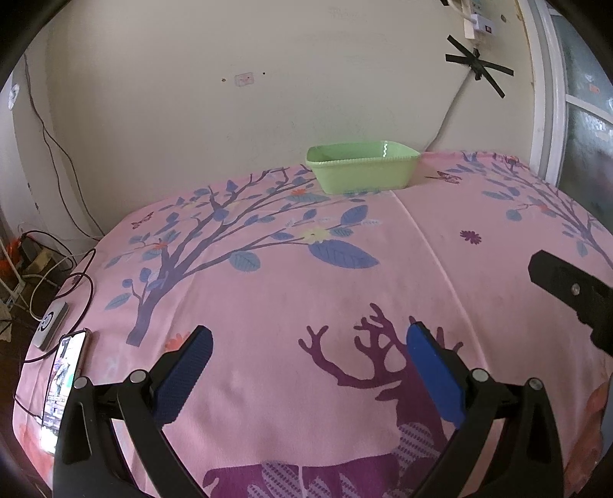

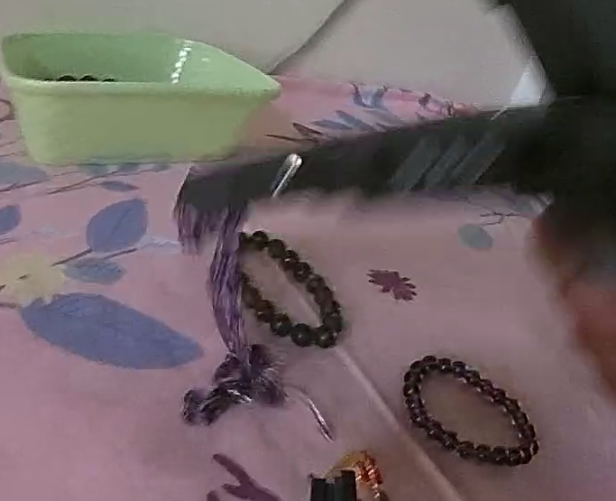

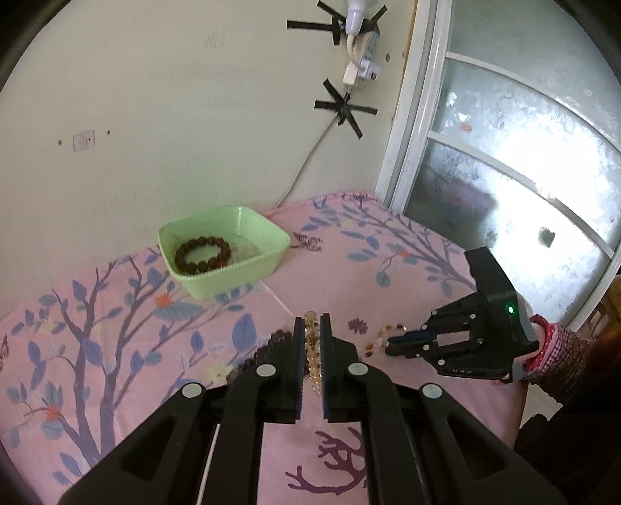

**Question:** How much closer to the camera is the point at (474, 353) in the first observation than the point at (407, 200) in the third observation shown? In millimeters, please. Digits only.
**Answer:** 601

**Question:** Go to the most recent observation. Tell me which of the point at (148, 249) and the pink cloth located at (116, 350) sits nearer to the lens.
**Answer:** pink cloth located at (116, 350)

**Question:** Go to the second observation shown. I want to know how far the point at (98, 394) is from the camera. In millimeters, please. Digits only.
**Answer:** 173

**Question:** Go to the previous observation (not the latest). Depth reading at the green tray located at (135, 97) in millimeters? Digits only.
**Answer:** 290

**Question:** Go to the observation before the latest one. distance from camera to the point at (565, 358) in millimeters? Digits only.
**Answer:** 281

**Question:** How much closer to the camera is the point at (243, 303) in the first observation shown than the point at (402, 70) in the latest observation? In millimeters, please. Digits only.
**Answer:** 338

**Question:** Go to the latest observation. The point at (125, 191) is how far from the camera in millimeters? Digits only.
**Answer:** 270

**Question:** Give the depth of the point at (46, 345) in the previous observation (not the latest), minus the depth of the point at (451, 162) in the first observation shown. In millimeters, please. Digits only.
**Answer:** -232

